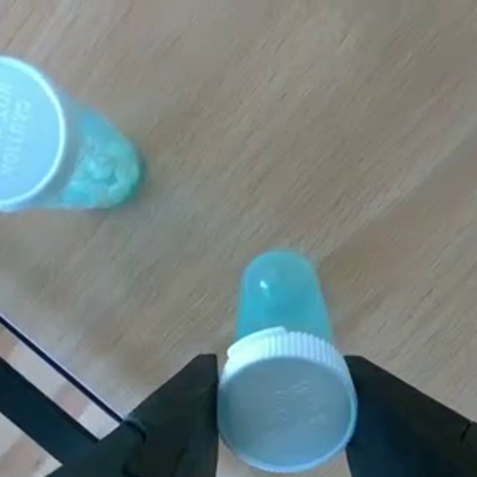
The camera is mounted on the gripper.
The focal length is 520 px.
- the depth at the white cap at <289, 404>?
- About 0.088 meters
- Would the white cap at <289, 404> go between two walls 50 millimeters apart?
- Yep
